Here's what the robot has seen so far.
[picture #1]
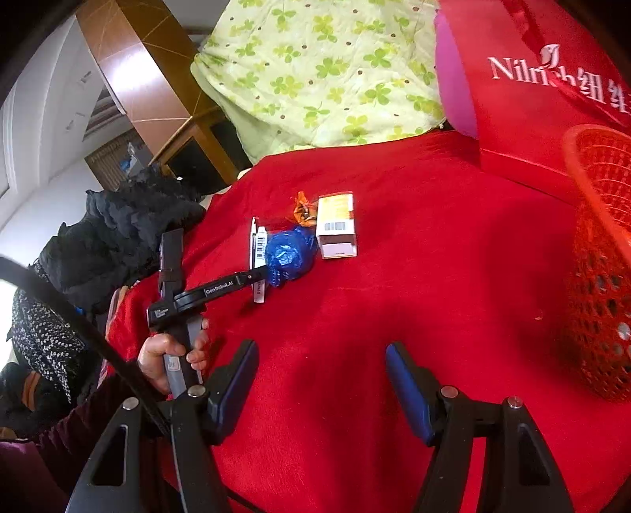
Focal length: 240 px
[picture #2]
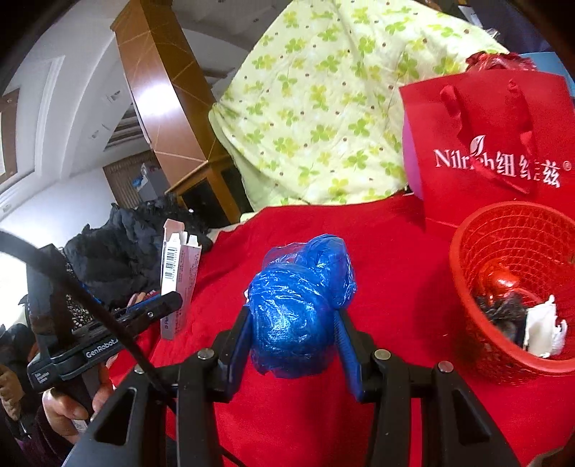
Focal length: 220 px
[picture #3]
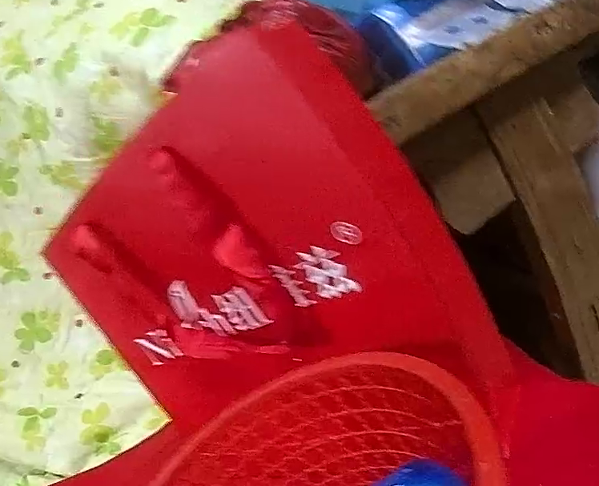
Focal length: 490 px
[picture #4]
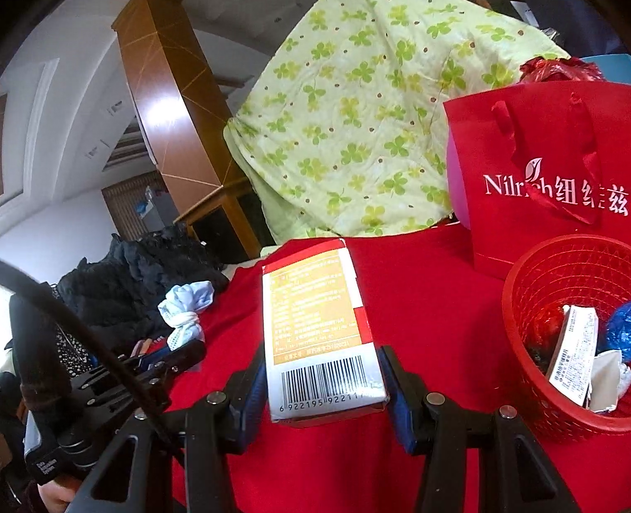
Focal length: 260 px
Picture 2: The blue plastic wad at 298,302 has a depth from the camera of 11 centimeters.
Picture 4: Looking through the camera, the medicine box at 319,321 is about 11 centimeters away.
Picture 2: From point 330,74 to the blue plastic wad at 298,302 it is 114 centimeters.
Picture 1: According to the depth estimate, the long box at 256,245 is 33 centimeters from the camera.
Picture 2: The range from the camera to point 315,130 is 97 centimeters.
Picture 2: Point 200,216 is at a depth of 128 centimeters.
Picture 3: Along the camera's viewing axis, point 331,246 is 31 centimeters out.
